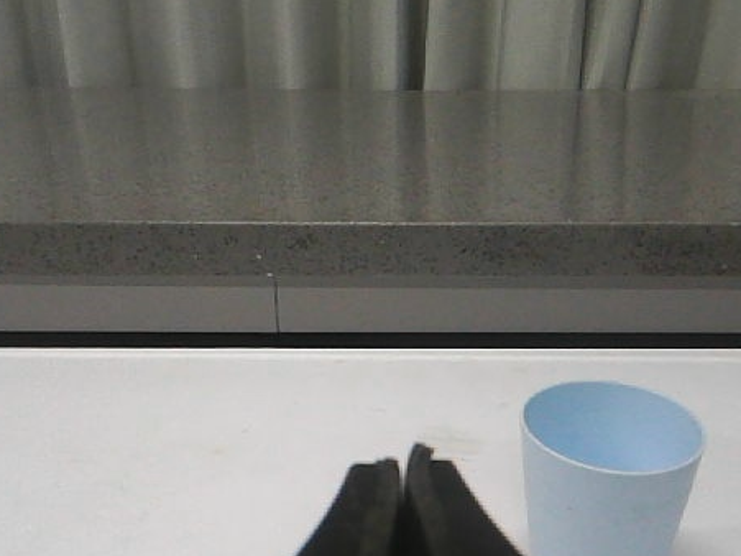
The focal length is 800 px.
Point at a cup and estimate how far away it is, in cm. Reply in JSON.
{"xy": [613, 451], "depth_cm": 38.5}
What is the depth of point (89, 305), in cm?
58.5
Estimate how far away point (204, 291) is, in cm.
57.9
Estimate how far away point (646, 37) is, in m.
1.094
